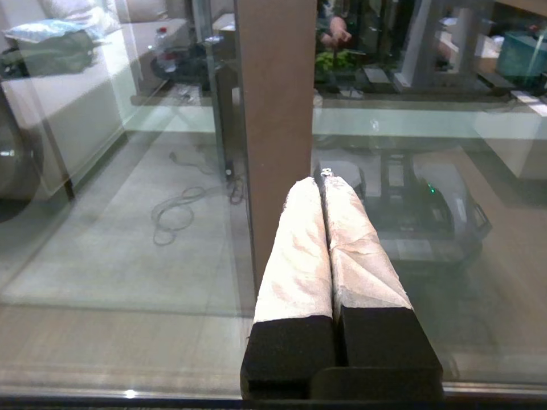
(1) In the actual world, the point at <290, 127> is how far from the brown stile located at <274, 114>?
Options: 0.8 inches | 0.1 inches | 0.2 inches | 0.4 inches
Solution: 0.8 inches
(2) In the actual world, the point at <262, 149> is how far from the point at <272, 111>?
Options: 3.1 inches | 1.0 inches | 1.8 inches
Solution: 1.8 inches
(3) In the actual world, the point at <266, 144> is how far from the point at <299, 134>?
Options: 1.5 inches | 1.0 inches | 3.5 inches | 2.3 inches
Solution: 1.5 inches
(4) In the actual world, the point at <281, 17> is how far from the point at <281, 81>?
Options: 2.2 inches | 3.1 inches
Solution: 2.2 inches
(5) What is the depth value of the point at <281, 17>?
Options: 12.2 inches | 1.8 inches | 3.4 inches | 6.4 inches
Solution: 12.2 inches
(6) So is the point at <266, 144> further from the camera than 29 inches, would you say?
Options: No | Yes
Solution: No
